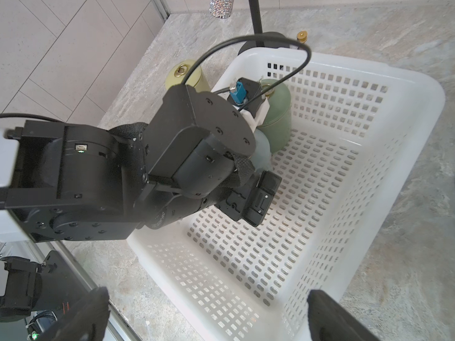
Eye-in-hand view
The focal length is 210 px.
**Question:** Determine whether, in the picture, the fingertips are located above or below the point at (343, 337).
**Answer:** above

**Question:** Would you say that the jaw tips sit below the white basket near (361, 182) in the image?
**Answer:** yes

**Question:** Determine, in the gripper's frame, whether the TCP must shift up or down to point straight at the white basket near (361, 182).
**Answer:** down

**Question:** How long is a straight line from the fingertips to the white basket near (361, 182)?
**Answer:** 273mm

